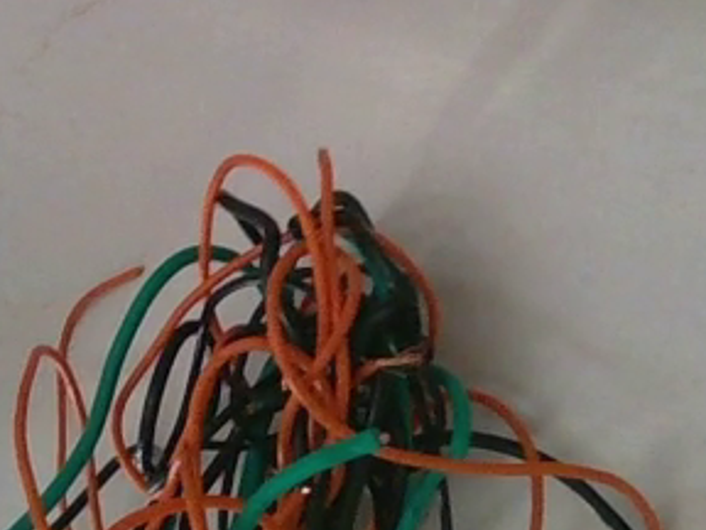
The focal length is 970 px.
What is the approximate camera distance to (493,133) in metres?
0.172

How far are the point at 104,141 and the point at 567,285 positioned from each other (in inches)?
4.51

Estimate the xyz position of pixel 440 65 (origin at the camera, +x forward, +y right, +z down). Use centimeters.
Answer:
(17.8, 1.6, -3.7)

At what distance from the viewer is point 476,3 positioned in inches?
6.90

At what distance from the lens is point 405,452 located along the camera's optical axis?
0.472 feet

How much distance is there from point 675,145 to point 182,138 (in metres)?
0.103

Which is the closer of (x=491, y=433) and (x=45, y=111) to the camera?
(x=491, y=433)

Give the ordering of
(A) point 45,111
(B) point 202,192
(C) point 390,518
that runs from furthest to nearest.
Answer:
(A) point 45,111, (B) point 202,192, (C) point 390,518

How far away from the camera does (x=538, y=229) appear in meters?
0.166

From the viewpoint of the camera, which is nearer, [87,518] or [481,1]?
[481,1]

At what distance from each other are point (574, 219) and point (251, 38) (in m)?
0.080

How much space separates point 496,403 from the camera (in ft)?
0.540

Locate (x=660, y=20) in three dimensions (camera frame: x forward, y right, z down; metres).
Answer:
(0.158, 0.050, -0.040)

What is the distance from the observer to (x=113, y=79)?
0.221m

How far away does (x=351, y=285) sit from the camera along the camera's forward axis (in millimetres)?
140

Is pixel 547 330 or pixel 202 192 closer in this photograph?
pixel 547 330

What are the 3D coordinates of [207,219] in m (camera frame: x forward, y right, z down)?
(0.171, -0.026, -0.008)

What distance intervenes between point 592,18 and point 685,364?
0.194 feet

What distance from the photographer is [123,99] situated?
0.219 meters

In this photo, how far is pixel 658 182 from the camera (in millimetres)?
157

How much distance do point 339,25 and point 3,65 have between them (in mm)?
101

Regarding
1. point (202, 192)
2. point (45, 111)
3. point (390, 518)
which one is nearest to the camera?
point (390, 518)

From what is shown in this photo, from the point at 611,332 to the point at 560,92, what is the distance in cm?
4.2
